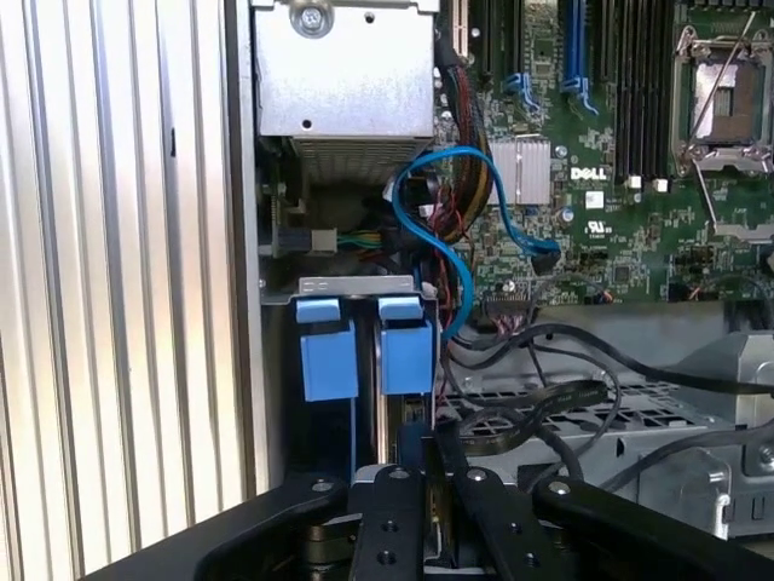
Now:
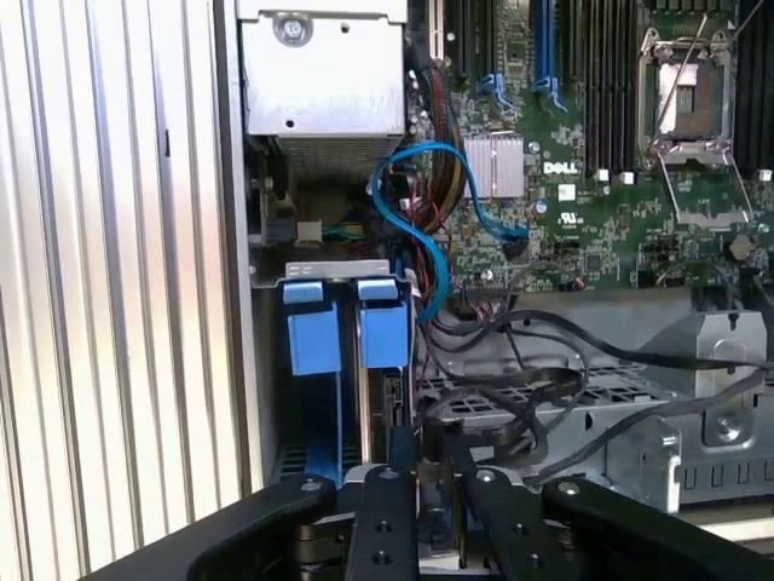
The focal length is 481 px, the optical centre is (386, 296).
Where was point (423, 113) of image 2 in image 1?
[446, 113]
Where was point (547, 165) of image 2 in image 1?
[574, 170]
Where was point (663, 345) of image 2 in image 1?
[699, 366]
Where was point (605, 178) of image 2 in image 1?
[637, 185]
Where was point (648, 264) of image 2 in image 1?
[680, 277]
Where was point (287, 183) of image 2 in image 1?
[301, 188]
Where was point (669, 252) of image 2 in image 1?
[702, 264]
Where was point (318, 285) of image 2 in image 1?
[335, 302]
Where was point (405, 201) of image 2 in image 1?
[425, 208]
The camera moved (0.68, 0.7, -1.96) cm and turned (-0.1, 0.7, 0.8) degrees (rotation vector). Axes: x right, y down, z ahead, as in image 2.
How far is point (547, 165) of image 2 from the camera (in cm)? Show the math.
Same point in image 1: (574, 170)
Lens distortion: small
Without the rotation = (574, 170) rotated by (0.1, -0.7, -0.8) degrees = (566, 167)
Shift in x = 566 - 547 = 19 px
Pixels from centre = 566 - 386 = 180 px
Depth = (focal length * move right - pixels from centre * move ahead) / shift = (481 * 0.68 - 180 * (-1.96)) / 19 = (327.08 - (-352.8)) / 19 = 679.88 / 19 = 35.8 cm
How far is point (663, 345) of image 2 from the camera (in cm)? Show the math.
Same point in image 1: (699, 366)
Lens distortion: small
Without the rotation = (699, 366) rotated by (0.1, -0.7, -0.8) degrees = (692, 360)
Shift in x = 692 - 663 = 29 px
Pixels from centre = 692 - 386 = 306 px
Depth = (focal length * move right - pixels from centre * move ahead) / shift = (481 * 0.68 - 306 * (-1.96)) / 29 = (327.08 - (-599.76)) / 29 = 926.84 / 29 = 32.0 cm
